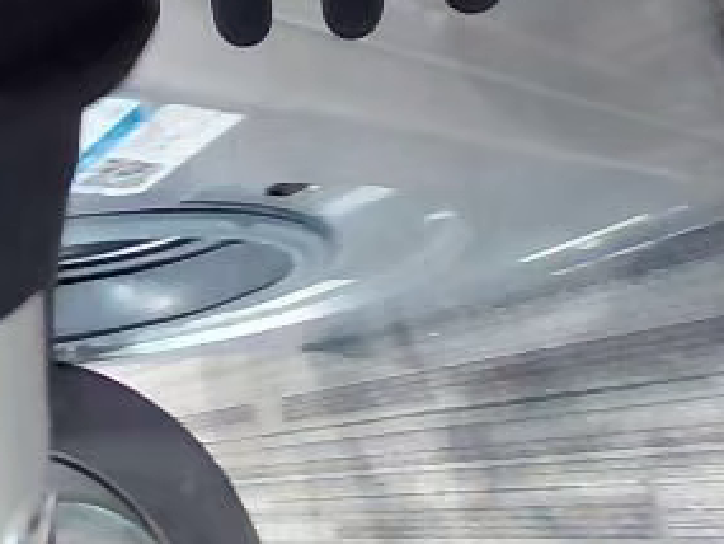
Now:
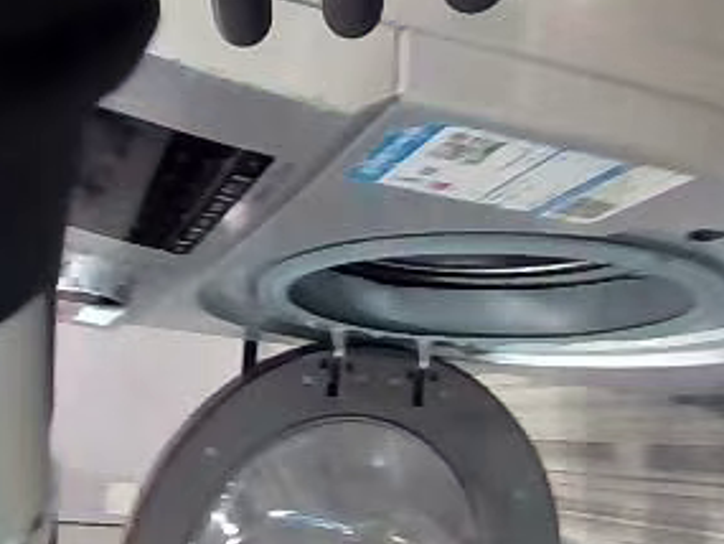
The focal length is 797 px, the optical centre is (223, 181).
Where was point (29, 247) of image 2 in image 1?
on the gripper
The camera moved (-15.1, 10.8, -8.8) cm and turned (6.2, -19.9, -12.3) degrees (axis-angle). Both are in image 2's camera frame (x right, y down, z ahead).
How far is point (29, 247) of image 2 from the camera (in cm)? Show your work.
Match in image 1: it moves with the camera, so can't triangulate
Depth by eye ≈ 7.7 cm
